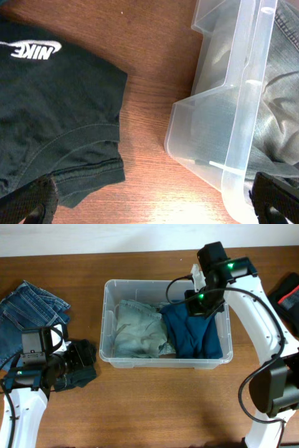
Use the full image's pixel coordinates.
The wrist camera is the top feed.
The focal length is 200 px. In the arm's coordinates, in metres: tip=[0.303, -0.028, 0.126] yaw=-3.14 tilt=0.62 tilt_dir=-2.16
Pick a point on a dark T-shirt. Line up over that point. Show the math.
Dark T-shirt: pixel (25, 105)
Spot straight below the gripper: (112, 149)
Error right in the image ~ -0.076 m
Error up in the image ~ 0.042 m
Image right, in the arm's axes = (cos(yaw), sin(yaw)) = (cos(-3.14), sin(-3.14)) = (-1.000, -0.002)
Image up, in the arm's axes = (-sin(yaw), cos(yaw)) = (0.002, -1.000)
Move = error right * image right + error up * image up = -0.076 * (-1.000, -0.002) + 0.042 * (0.002, -1.000) = (0.076, -0.042) m
Target = tip + move = (0.303, -0.028) + (0.076, -0.042) = (0.379, -0.070) m
Length of the move = sqrt(0.076**2 + (-0.042)**2) = 0.087 m
Lined up already (within 0.02 m)? 0.087 >= 0.02, so no
